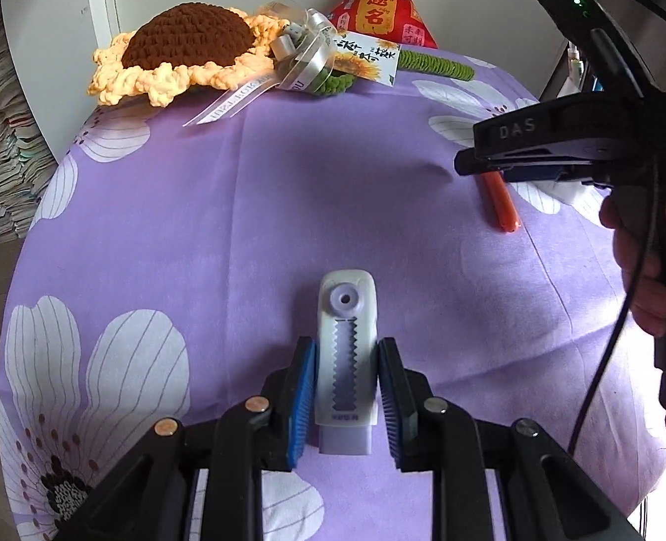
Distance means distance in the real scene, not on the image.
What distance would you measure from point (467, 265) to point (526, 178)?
9.8 centimetres

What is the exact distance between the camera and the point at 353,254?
0.528 ft

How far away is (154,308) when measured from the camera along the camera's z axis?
13.4cm

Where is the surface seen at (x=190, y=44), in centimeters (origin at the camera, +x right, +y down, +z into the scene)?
(-12.0, -18.5, 17.9)

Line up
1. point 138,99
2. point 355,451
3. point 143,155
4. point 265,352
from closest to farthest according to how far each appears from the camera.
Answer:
point 355,451, point 265,352, point 143,155, point 138,99

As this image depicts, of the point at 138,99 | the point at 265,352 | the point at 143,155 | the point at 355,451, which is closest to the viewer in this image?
the point at 355,451

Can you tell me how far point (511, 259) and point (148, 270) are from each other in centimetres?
21.6

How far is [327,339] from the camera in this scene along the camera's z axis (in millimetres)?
119

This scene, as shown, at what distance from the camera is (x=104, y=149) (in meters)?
0.193

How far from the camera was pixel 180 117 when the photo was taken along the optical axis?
0.701 feet

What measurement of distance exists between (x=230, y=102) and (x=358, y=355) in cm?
20.1

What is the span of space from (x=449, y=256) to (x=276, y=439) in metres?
0.137

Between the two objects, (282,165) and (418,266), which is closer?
(418,266)

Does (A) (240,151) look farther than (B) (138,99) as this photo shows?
No

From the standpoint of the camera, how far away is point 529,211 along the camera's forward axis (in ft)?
0.645

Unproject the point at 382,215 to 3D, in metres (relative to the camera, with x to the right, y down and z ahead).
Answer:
(0.029, -0.033, 0.177)

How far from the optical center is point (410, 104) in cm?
24.8

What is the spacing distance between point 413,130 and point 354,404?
0.212 m

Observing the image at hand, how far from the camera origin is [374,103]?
0.785 feet

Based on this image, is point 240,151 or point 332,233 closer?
point 332,233

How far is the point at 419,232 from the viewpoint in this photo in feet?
0.567

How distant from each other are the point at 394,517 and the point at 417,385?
72 millimetres

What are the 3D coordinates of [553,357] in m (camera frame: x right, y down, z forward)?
(0.128, 0.051, 0.139)
